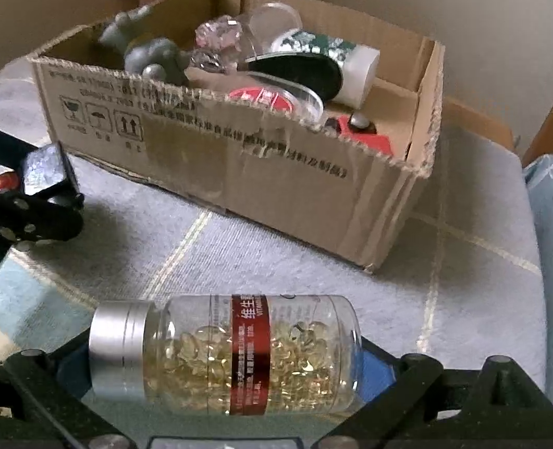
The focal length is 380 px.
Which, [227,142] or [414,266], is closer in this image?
[227,142]

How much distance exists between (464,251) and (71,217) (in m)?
0.246

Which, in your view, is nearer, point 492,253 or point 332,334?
point 332,334

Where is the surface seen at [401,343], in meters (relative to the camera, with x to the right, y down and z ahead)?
(0.069, 0.063, 0.197)

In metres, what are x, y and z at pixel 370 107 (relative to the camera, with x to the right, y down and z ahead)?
(0.084, -0.102, 0.324)

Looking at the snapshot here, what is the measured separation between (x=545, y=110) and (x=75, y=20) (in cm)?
103.3

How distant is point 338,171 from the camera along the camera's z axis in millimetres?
179

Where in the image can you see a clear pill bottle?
(238,357)

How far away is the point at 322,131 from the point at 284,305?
3.33 inches

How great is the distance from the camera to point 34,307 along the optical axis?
17.5 cm

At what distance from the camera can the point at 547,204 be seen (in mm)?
525

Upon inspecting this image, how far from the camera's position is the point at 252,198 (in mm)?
213

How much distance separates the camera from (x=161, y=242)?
0.216m

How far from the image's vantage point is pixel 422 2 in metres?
0.728

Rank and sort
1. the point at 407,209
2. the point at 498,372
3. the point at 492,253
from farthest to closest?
the point at 492,253 → the point at 407,209 → the point at 498,372

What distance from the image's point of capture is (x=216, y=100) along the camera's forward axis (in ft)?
0.583

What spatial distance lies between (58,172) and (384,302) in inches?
7.54

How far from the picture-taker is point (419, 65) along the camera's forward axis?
0.348 meters

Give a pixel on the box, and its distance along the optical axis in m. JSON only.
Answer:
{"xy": [238, 176], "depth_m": 0.207}
